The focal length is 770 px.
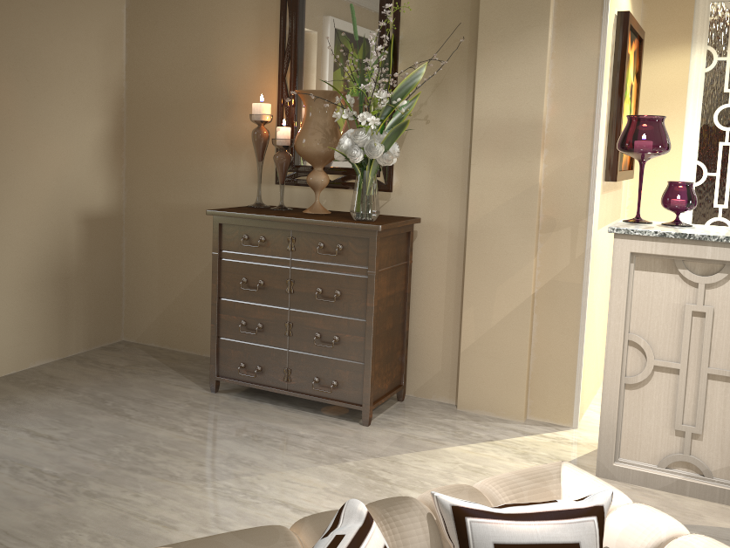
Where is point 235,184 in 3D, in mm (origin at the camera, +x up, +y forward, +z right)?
(440, 3767, -640)

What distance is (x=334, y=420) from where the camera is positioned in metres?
3.17

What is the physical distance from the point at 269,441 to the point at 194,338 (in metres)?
1.23

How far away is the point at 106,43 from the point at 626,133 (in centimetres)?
258

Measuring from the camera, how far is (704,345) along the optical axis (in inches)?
101

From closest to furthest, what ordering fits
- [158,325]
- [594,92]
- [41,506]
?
1. [41,506]
2. [594,92]
3. [158,325]

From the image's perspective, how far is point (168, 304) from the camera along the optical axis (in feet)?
13.3

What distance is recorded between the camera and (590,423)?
10.7ft

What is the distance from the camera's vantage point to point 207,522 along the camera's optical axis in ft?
7.52

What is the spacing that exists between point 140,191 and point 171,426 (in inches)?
59.2

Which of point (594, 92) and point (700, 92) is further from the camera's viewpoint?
point (700, 92)

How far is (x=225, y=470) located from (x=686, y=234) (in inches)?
67.2

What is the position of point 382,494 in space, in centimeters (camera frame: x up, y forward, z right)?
(-71, 253, 5)

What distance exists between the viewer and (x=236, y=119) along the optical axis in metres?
3.71

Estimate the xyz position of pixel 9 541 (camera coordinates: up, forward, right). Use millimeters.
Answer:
(-730, 2130, -973)

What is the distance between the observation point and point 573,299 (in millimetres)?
3145

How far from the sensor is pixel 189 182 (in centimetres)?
388

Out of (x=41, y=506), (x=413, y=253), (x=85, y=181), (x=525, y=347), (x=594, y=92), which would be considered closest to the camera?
(x=41, y=506)

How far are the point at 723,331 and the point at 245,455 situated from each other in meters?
1.66

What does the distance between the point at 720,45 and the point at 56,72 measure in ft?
10.5

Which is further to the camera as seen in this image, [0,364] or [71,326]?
[71,326]

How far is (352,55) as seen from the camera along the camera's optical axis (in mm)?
3167
